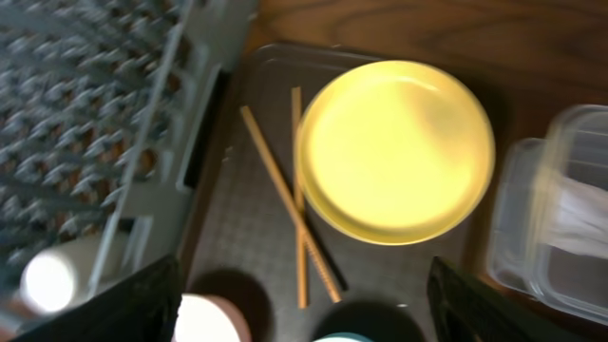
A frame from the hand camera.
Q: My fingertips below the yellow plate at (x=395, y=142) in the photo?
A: Yes
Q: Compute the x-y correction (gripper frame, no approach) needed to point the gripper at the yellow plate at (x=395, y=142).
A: Right 97 millimetres and down 36 millimetres
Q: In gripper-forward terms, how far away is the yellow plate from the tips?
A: Approximately 233 millimetres
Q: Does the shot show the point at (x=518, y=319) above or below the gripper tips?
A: Below
